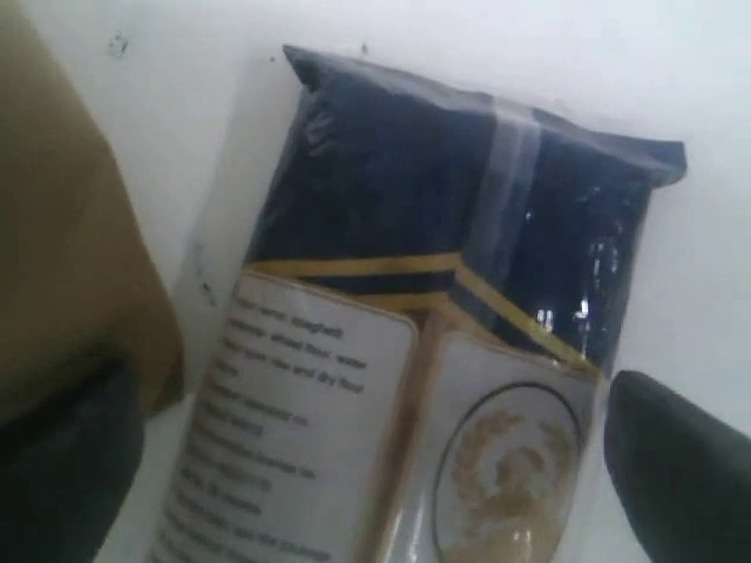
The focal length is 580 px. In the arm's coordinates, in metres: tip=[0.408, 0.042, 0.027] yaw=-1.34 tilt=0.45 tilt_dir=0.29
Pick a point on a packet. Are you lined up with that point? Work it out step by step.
Packet: pixel (446, 224)
Where the gripper would land: (371, 409)
Offset right in the picture ≈ 0.014 m
Offset up in the picture ≈ 0.039 m
Picture right, in the arm's axes = (cos(yaw), sin(yaw)) = (cos(-1.34), sin(-1.34)) = (0.229, -0.973)
Picture up, in the arm's axes = (-sin(yaw), cos(yaw)) = (0.973, 0.229)
Move = offset right · picture right + offset up · picture up = 0.014 · (0.229, -0.973) + 0.039 · (0.973, 0.229) = (0.041, -0.005) m
Goal = tip + move = (0.408, 0.042) + (0.041, -0.005) = (0.449, 0.037) m
Distance to move = √(0.041² + (-0.005)²) = 0.041 m
Lined up (within 0.02 m)? 0.041 ≥ 0.02, so no
